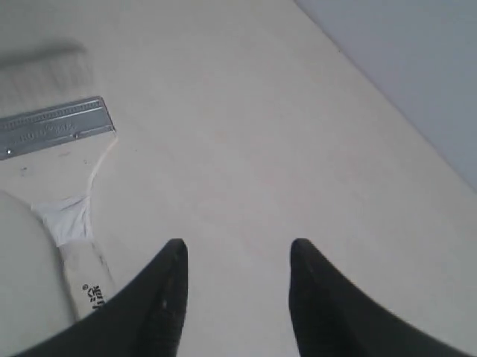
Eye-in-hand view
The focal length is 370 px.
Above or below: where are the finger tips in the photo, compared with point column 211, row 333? The finger tips appear above point column 211, row 333 in the photo.
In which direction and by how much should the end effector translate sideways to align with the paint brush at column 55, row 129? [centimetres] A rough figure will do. For the paint brush at column 55, row 129: 12 cm to the left.
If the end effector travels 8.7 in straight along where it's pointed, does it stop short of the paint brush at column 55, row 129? No.
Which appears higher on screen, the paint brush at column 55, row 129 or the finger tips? In the photo, the paint brush at column 55, row 129 appears higher than the finger tips.
